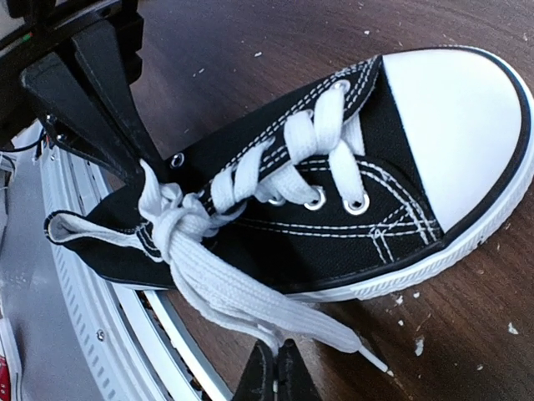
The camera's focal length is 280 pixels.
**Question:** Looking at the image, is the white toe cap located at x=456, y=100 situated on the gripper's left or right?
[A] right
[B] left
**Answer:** A

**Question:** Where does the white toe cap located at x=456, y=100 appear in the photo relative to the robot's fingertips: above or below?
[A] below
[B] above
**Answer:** B

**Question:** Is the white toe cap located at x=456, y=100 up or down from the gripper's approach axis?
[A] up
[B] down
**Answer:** A

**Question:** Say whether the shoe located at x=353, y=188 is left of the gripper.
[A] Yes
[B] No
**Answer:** B

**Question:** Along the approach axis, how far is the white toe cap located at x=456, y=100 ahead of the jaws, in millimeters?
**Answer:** 17 mm

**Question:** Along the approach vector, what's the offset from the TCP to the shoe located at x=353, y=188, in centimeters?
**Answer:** 1.9 cm

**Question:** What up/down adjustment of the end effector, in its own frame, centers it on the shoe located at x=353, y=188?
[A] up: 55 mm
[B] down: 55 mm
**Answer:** A

